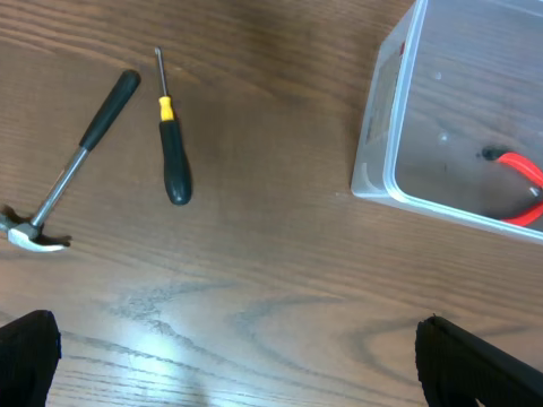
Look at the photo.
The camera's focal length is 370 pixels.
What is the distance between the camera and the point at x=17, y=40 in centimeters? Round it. 32
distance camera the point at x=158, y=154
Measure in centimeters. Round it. 33
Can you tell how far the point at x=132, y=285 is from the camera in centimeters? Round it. 32
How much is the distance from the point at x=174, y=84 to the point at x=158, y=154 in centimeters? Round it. 7
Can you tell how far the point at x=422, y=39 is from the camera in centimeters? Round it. 39
